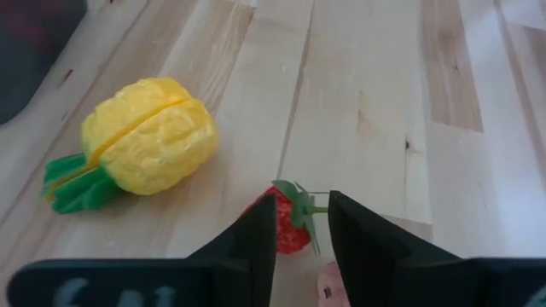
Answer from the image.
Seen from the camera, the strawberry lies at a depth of 4.4 inches.
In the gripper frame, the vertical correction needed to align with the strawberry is 0.1 inches down.
